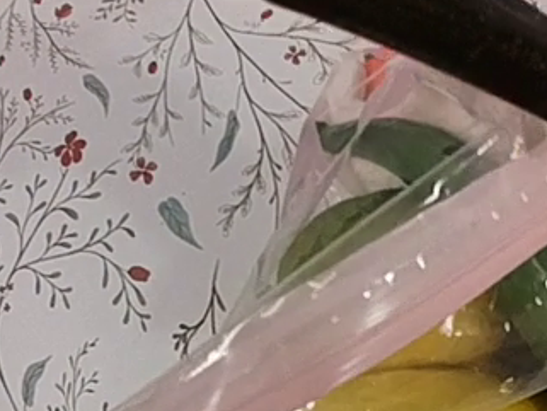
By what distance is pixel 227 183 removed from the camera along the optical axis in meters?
0.294

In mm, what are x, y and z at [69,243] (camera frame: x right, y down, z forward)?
(-106, 18, 290)

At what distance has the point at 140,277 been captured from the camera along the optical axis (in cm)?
28.1

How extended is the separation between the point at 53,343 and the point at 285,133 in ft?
0.524

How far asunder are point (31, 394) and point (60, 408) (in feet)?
0.058

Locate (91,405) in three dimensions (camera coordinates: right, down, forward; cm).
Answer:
(-9.0, 9.6, 26.3)

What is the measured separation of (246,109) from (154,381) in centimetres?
14.6

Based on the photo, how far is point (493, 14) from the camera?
62mm

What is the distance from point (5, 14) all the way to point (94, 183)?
0.479ft

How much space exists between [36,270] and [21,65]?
12.9 cm

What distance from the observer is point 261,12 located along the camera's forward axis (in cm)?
32.6

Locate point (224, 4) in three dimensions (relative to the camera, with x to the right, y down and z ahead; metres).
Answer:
(-0.030, -0.118, 0.329)

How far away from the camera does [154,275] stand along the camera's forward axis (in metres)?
0.281

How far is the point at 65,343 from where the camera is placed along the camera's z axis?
27.3cm

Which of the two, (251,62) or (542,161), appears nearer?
(542,161)

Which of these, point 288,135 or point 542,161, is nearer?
point 542,161

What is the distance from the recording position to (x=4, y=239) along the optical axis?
0.293 m

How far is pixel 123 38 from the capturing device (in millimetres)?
327

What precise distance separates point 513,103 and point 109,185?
257 mm

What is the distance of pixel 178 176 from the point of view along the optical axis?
0.973ft
